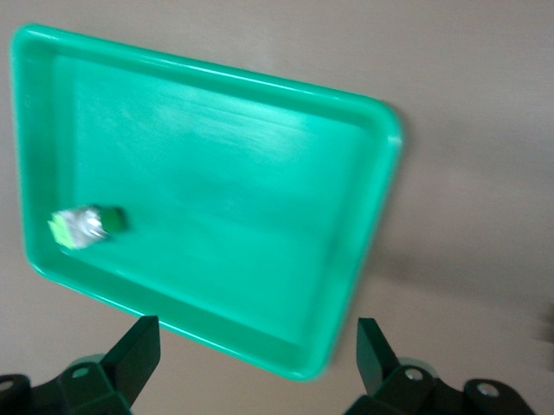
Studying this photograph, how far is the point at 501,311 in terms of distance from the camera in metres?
0.264

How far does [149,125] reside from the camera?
11.85 inches

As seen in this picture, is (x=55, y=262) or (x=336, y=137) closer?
(x=336, y=137)

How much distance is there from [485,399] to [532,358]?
0.238 m

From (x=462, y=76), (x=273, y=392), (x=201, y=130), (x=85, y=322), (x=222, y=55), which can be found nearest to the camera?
(x=462, y=76)

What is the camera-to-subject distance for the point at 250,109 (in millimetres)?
271

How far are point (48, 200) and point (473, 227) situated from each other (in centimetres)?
40.5

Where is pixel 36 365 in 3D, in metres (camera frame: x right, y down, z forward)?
(-0.331, 0.210, 0.454)

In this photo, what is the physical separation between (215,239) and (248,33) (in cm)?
17.9

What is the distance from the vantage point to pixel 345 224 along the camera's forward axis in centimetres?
26.9

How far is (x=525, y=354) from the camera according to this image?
0.269 metres

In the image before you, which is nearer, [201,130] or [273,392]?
[201,130]

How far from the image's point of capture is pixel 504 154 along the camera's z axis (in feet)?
0.760

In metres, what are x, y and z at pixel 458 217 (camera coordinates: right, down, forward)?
(0.135, 0.005, 0.252)

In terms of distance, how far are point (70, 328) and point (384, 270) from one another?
38.4cm

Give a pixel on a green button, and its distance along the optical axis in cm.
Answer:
(82, 226), 32.3 cm

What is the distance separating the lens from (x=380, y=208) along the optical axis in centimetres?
26.6

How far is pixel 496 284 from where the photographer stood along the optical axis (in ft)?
0.850
